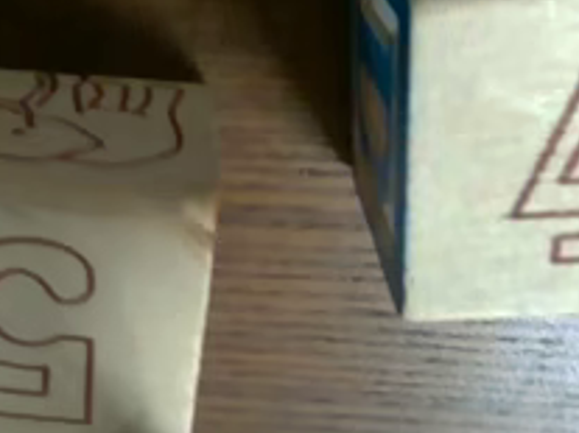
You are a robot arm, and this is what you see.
Prompt: what is distance of the spot at pixel (521,263) to the camera
[inches]
Response: Its depth is about 3.1 inches.

Prompt: Tell me whether the spot at pixel (71,252) is closer to the camera than the spot at pixel (359,372). (Y/N)
Response: Y

Prompt: What's the depth to the spot at pixel (68,76), in inches?
Response: Roughly 3.6 inches.

Prompt: In this picture, how far from the camera is the spot at pixel (434,426), in inches?
Response: I'd say 5.0 inches.

Prompt: What's the depth to the spot at pixel (555,331), in inches?
Response: It's 4.8 inches away.

Prompt: What distance separates the spot at pixel (253,224) from the camera, in inches?
Response: The spot at pixel (253,224) sits about 4.3 inches away.

